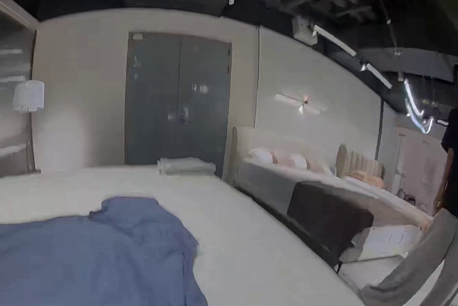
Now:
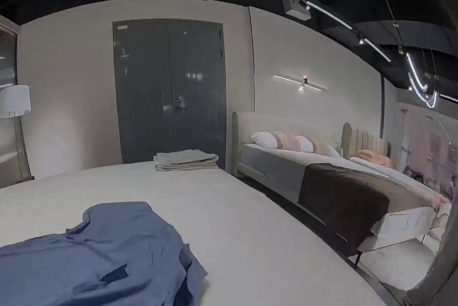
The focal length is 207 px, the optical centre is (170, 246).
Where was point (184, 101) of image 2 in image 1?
[188, 112]
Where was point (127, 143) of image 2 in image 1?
[131, 146]
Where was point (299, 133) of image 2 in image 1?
[295, 151]
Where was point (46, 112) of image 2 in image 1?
[56, 109]
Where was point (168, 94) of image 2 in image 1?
[174, 104]
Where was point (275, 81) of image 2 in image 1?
[276, 100]
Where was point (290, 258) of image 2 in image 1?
[265, 244]
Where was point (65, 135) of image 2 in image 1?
[72, 134]
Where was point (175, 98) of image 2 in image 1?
[180, 109]
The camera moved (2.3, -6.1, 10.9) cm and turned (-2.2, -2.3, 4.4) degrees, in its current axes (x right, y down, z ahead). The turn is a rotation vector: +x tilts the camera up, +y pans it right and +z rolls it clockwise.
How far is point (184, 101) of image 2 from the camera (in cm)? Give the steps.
Match in image 1: (188, 112)
Lens distortion: too large to triangulate
Depth by eye ≈ 226.1 cm
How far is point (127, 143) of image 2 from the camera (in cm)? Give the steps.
Match in image 1: (131, 146)
Lens distortion: too large to triangulate
Depth by eye ≈ 246.1 cm
